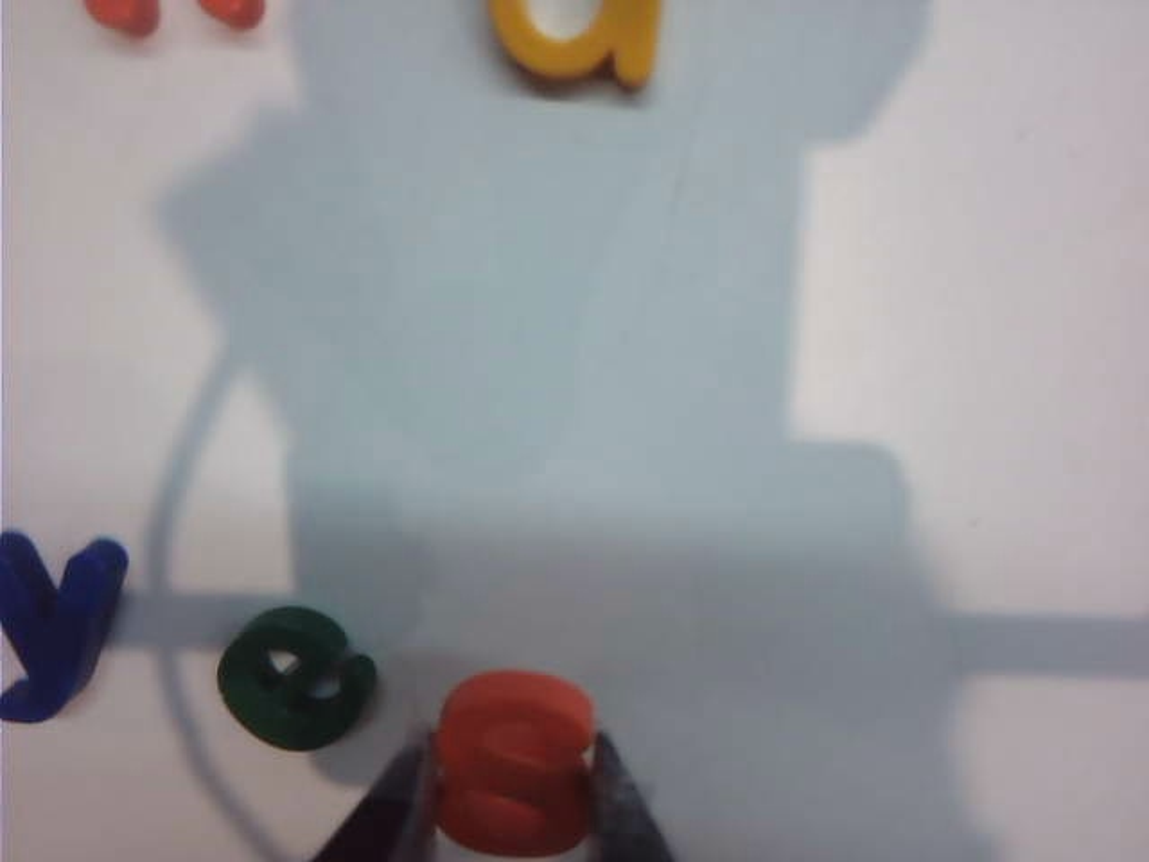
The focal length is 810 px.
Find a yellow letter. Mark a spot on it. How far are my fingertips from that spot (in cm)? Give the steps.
Where the fingertips would meet: at (508, 746), depth ≈ 9.6 cm
Yellow letter: at (623, 31), depth ≈ 10.8 cm
Forward = object depth - fingertip depth = 10.8 - 9.6 = 1.2 cm
Right of the fingertips ≈ 1.4 cm
Down from the fingertips ≈ -8.9 cm
Total distance = √(forward² + right² + down²) = √(1.2² + 1.4² + (-8.9)²) = 9.1 cm
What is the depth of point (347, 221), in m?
0.12
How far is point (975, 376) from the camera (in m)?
0.12
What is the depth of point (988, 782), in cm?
13.8
